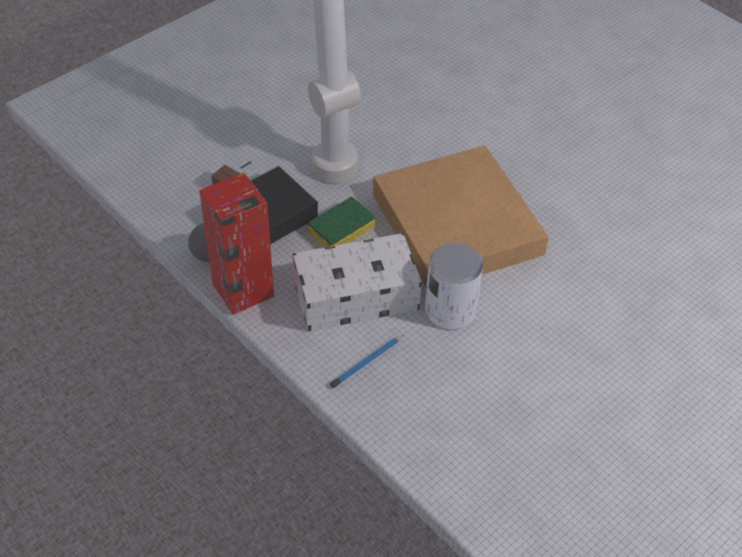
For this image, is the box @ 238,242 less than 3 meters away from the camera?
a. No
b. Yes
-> b
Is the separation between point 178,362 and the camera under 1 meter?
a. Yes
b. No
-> b
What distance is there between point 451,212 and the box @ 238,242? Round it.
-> 0.4 meters.
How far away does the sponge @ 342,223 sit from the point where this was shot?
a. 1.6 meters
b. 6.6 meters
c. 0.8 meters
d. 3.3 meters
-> a
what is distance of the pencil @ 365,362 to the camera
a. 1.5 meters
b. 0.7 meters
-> a
